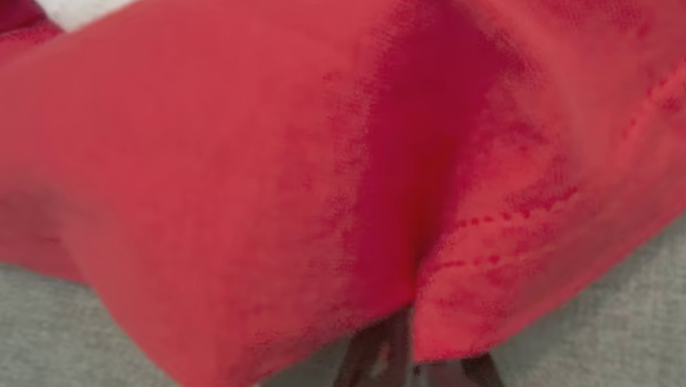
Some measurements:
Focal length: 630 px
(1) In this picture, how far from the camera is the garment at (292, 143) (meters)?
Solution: 0.074 meters
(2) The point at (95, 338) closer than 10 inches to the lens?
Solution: yep
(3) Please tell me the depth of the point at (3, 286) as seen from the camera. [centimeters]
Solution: 13.1 centimeters
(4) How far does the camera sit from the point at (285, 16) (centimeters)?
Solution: 7.5 centimeters
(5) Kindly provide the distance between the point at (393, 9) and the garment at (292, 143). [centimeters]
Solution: 1.8 centimeters
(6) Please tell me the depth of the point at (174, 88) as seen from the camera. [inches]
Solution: 3.2 inches
